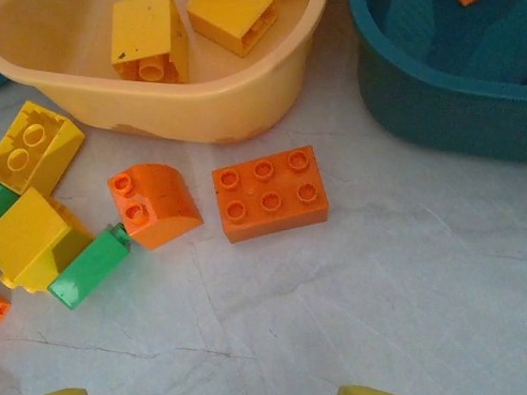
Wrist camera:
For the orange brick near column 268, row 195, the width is 47 mm.
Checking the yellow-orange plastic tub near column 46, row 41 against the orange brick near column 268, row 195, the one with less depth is the orange brick.
